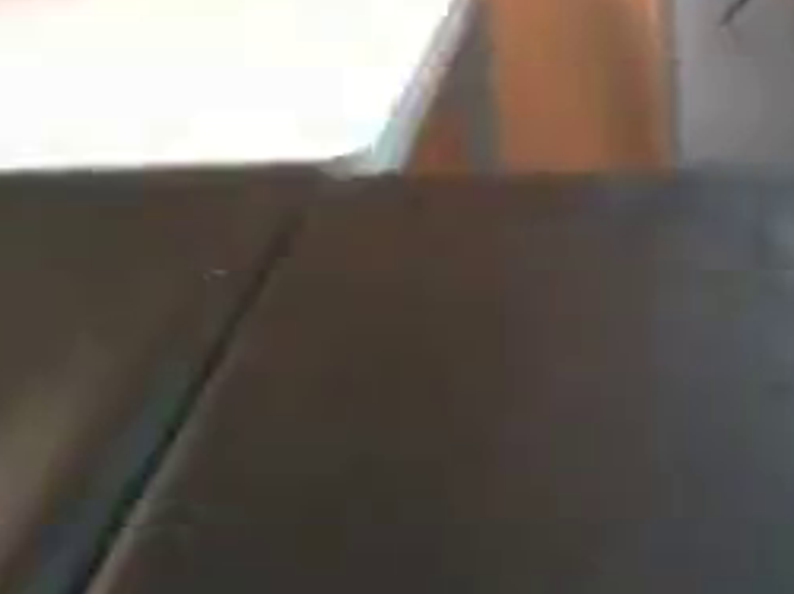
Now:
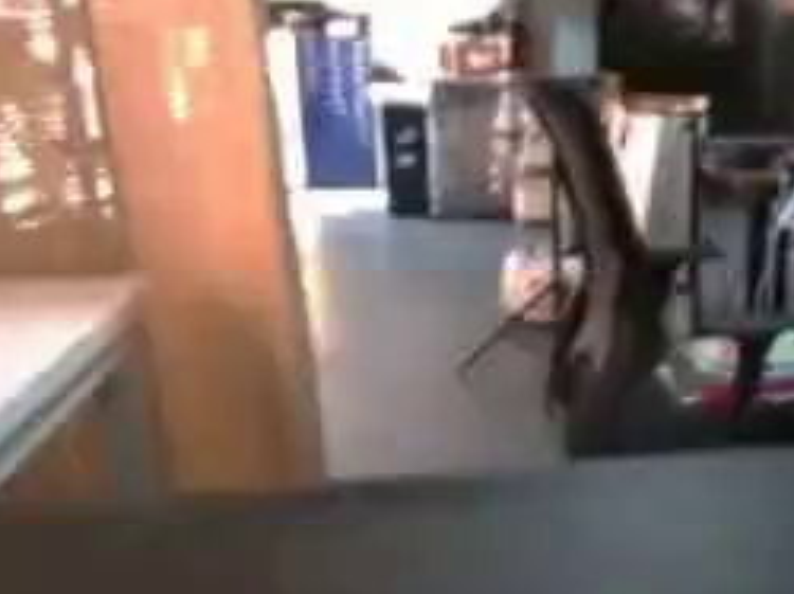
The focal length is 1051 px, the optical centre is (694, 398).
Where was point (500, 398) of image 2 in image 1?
[769, 52]
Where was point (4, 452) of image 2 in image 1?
[417, 115]
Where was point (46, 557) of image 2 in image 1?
[544, 245]
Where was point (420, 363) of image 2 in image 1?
[683, 10]
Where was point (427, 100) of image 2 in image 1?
out of view
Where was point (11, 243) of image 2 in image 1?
out of view
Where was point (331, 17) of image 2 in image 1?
out of view
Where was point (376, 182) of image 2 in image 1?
out of view
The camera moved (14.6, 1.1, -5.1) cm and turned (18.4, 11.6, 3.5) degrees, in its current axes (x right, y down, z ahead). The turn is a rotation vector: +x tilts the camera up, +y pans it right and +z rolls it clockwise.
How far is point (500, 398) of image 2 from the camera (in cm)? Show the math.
Same point in image 1: (769, 52)
Lens distortion: small
Without the rotation = (769, 52) rotated by (-18.4, -11.6, -3.5) degrees = (545, 404)
Parallax in x = 545 - 500 = 45 px
Pixels from centre = 545 - 694 = -149 px
Depth = (focal length * move right - pixels from centre * move ahead) / parallax = (1051 * 14.6 - (-149) * (-5.1)) / 45 = (15344.6 - 759.9) / 45 = 14584.7 / 45 = 324.1 cm
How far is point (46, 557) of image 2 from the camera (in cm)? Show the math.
Same point in image 1: (544, 245)
Lens distortion: small
Without the rotation = (544, 245) rotated by (-18.4, -11.6, -3.5) degrees = (315, 604)
Parallax in x = 315 - 46 = 269 px
Pixels from centre = 315 - 694 = -379 px
Depth = (focal length * move right - pixels from centre * move ahead) / parallax = (1051 * 14.6 - (-379) * (-5.1)) / 269 = (15344.6 - 1932.9) / 269 = 13411.7 / 269 = 49.9 cm
